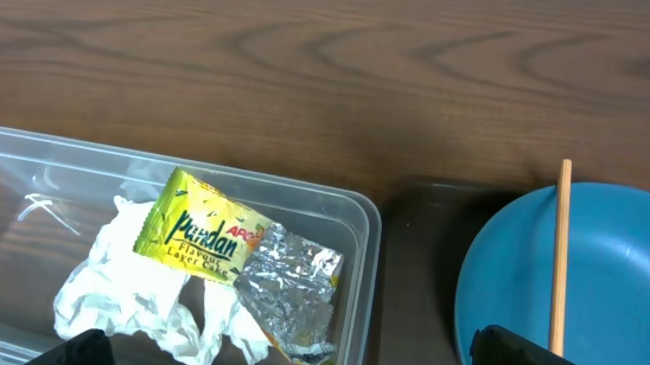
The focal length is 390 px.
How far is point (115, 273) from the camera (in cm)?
26.3
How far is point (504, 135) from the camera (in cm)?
34.2
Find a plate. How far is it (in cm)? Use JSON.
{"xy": [615, 334], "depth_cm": 26.9}
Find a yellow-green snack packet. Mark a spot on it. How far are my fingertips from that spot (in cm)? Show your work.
Where the fingertips would meet: pixel (286, 348), depth ≈ 9.5 cm
Yellow-green snack packet: pixel (201, 235), depth ≈ 24.1 cm
Ahead = object depth - fingertip depth = 24.1 - 9.5 = 14.6 cm
Right of the fingertips ≈ -5.5 cm
Down from the fingertips ≈ -2.0 cm
Distance = √(ahead² + right² + down²) = √(14.6² + (-5.5)² + (-2.0)²) = 15.7 cm
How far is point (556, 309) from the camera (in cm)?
22.5
